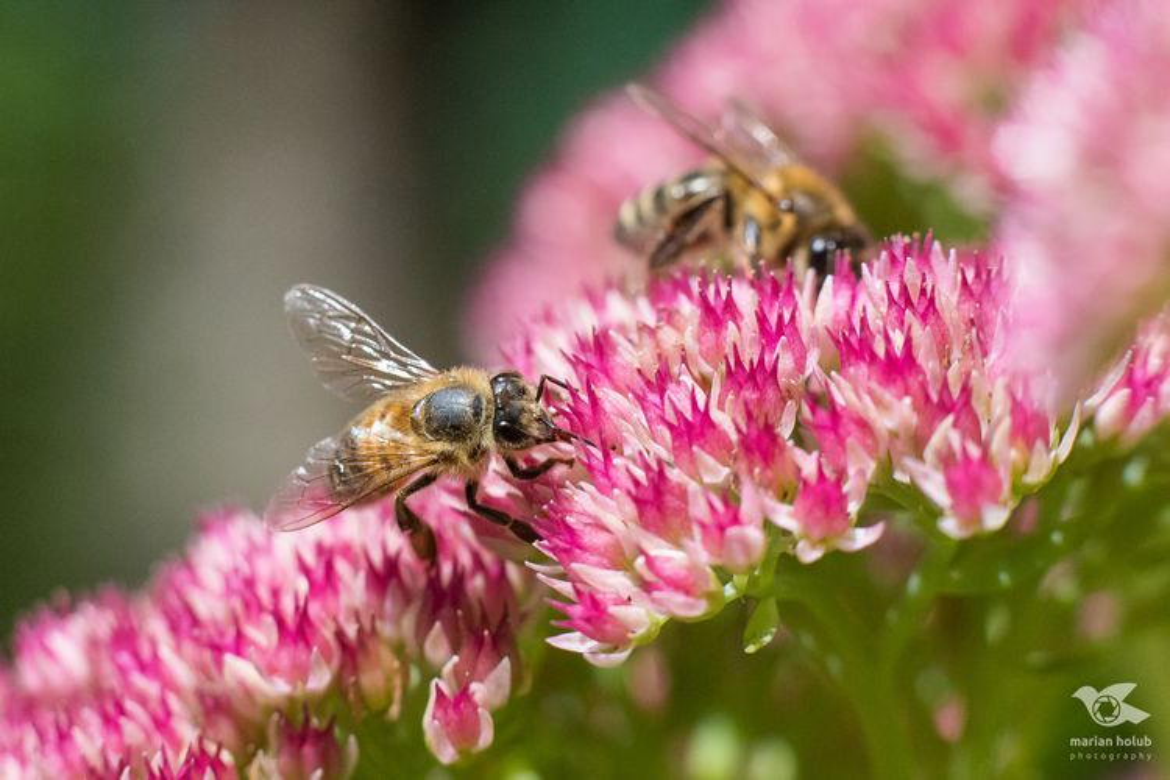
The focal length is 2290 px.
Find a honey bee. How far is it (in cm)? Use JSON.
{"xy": [404, 421], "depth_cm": 13.4}
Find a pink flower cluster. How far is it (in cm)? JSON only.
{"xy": [774, 426], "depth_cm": 11.9}
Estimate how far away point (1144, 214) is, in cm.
15.4
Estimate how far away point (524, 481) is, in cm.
12.7
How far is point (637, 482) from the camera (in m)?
0.12
